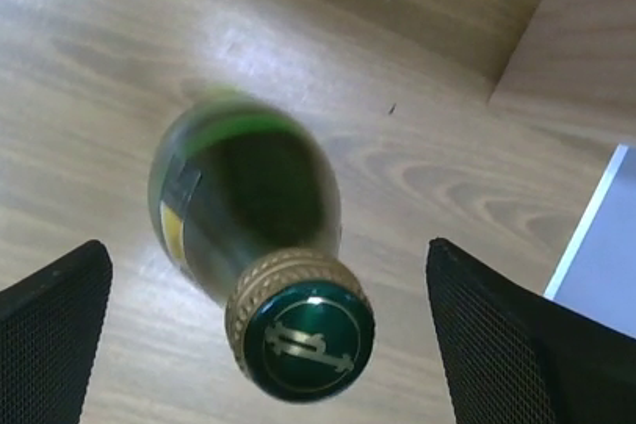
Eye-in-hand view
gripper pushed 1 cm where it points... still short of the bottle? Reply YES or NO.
YES
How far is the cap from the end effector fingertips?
4 cm
